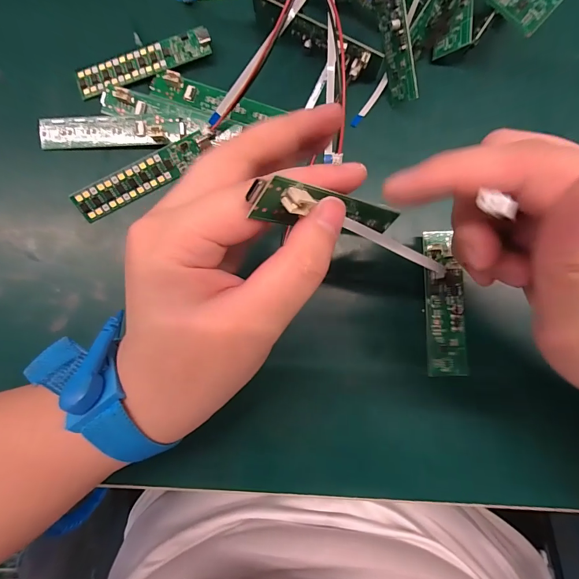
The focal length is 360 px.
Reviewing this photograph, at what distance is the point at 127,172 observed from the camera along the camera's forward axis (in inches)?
8.05

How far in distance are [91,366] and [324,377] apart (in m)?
0.125

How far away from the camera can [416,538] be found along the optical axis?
0.252 m

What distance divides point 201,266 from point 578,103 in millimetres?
249

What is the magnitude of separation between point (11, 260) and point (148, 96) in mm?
126

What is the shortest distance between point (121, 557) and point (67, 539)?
0.214m

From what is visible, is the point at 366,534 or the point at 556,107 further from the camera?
the point at 366,534

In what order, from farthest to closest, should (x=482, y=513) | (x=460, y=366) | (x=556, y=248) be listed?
(x=482, y=513) > (x=460, y=366) > (x=556, y=248)

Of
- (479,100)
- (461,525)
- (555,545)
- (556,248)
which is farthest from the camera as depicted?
(555,545)

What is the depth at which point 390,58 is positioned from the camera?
206mm

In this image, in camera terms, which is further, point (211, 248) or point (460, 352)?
point (460, 352)

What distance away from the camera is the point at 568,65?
0.716 feet

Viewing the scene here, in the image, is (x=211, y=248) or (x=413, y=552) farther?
(x=413, y=552)

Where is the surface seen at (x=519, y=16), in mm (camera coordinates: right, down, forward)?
(124, -147, 192)

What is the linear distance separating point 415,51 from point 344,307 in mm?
160

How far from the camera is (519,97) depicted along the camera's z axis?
0.734ft

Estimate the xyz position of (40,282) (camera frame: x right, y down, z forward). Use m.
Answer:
(-0.148, -0.004, 0.211)

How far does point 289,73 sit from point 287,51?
1.2 cm

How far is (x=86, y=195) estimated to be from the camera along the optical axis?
20.3 centimetres

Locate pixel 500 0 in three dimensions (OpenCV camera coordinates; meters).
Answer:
(0.117, -0.160, 0.197)

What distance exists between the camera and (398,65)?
0.203 meters

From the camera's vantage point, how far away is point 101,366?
0.459ft

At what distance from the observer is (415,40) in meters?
0.208
